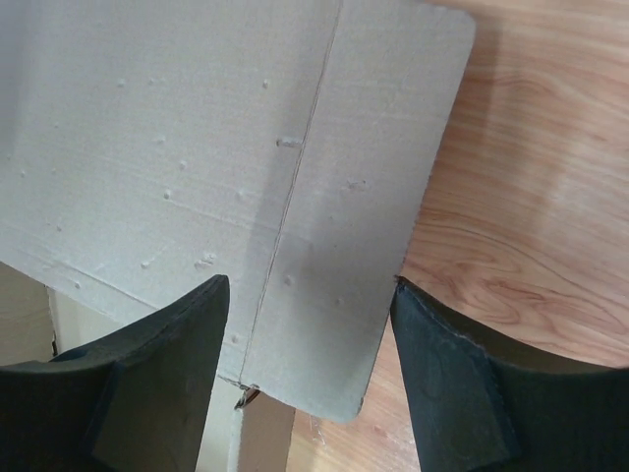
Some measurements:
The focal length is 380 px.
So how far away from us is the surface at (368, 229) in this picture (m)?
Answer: 0.153
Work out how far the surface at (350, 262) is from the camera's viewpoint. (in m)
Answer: 0.156
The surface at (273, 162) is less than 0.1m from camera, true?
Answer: no
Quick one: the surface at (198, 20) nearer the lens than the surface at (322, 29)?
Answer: no
